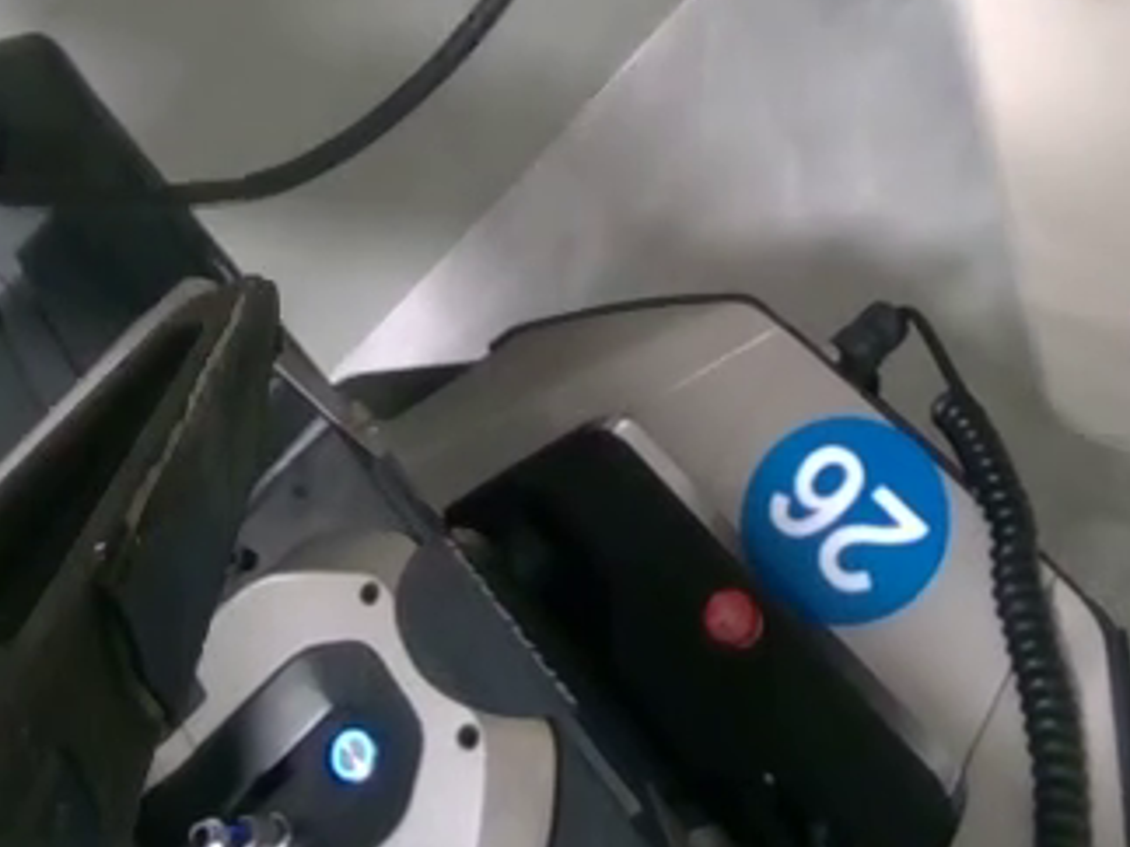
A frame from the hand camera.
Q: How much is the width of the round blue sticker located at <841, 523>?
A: Roughly 9.4 centimeters
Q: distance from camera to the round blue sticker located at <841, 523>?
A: Roughly 52.6 centimeters
